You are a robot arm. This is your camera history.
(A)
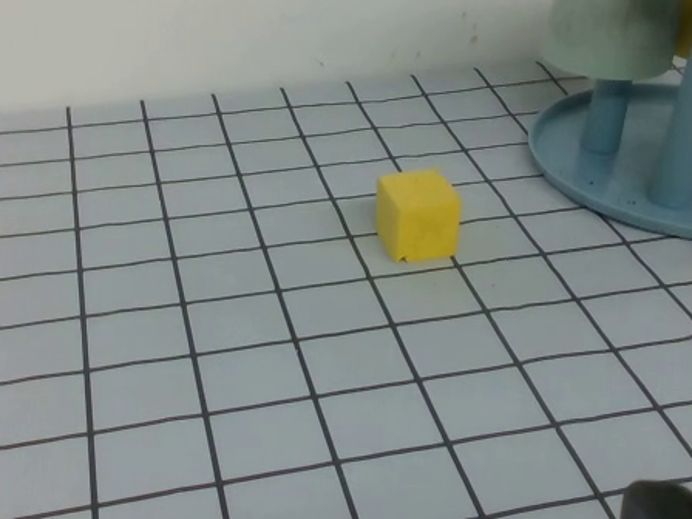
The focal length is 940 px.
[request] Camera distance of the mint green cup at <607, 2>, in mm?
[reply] Looks like 534 mm.
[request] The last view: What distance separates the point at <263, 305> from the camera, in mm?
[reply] Depth: 463 mm.
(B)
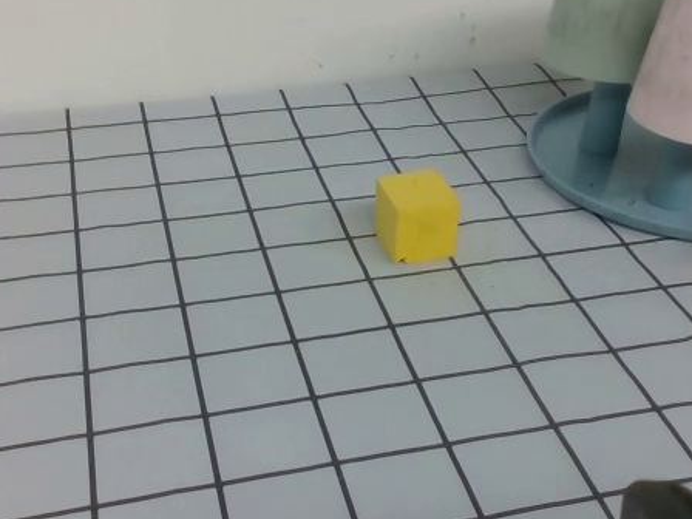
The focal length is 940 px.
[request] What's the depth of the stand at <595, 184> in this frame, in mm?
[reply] It's about 566 mm away.
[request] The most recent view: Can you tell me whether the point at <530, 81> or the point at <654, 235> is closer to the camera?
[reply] The point at <654, 235>.
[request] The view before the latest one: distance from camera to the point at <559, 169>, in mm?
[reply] About 579 mm from the camera.
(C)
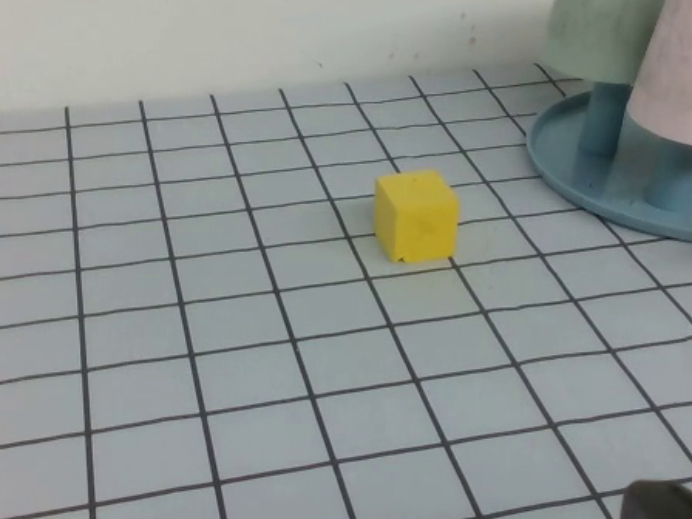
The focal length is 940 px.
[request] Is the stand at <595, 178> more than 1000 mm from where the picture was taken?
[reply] no
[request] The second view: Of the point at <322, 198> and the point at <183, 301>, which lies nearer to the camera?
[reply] That would be the point at <183, 301>.
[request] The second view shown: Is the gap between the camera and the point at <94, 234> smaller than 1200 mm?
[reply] yes
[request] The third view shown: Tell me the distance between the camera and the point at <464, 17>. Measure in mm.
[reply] 686 mm.
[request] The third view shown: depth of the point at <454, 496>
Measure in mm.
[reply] I'd say 365 mm.
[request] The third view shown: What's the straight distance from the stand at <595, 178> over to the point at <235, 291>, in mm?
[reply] Estimated: 237 mm.
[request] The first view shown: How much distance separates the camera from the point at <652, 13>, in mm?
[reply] I'd estimate 532 mm.
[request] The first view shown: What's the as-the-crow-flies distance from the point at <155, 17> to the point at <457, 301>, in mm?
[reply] approx 289 mm
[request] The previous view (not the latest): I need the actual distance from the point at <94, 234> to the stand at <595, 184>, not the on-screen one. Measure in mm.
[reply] Somewhere around 292 mm.
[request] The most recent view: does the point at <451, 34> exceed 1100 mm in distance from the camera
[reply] no
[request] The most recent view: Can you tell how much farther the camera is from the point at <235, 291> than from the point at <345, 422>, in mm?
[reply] My estimate is 75 mm.
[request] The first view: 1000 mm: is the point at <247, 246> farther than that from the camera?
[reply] no
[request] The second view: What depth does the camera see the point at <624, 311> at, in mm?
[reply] I'd say 469 mm.
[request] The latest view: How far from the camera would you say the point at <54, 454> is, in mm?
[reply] 377 mm, roughly.
